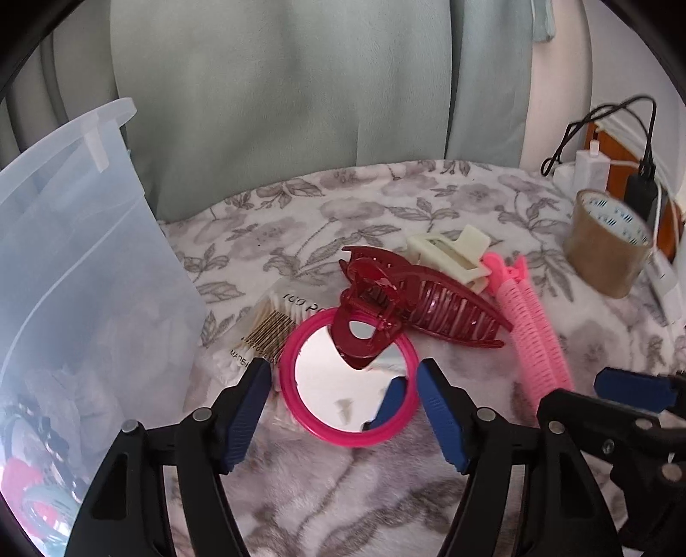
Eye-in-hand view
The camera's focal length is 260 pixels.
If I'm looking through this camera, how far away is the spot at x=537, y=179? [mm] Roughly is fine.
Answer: Approximately 254 mm.
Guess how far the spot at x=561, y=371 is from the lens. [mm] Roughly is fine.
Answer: Approximately 93 mm.
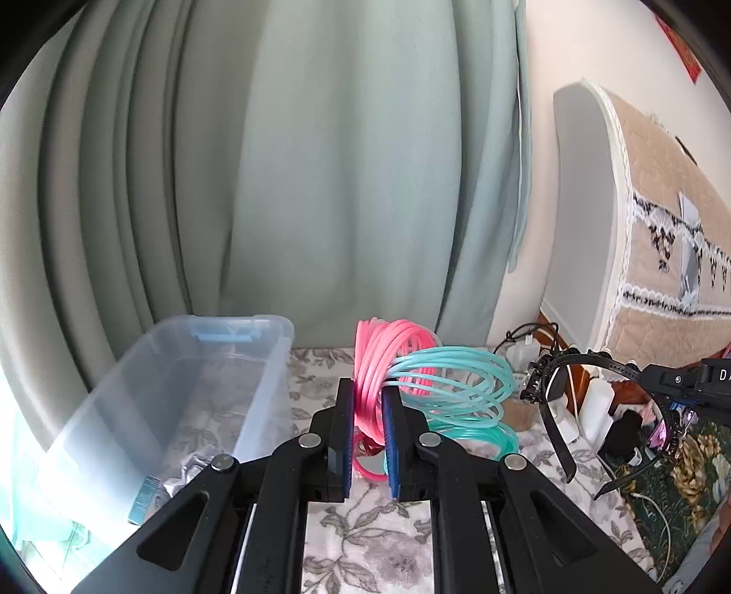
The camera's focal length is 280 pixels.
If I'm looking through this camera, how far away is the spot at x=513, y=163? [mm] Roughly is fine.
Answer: Approximately 347 mm.
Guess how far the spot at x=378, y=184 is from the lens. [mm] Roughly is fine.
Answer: Approximately 389 mm.
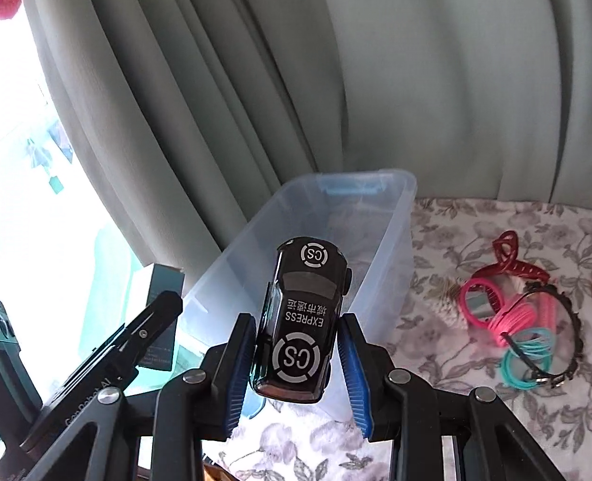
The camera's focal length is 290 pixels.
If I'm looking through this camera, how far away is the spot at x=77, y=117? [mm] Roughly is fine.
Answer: Approximately 240 mm.
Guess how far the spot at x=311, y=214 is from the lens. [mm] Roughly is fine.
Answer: Approximately 467 mm.
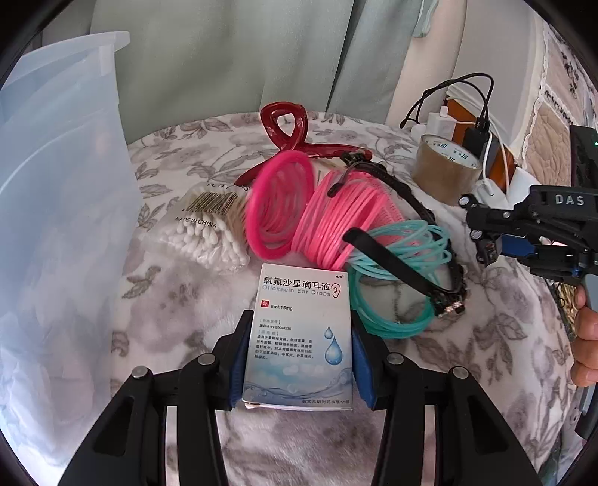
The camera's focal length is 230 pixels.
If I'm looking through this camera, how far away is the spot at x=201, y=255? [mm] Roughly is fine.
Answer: Approximately 135 mm.
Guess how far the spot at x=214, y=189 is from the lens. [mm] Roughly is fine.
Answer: Approximately 162 mm.
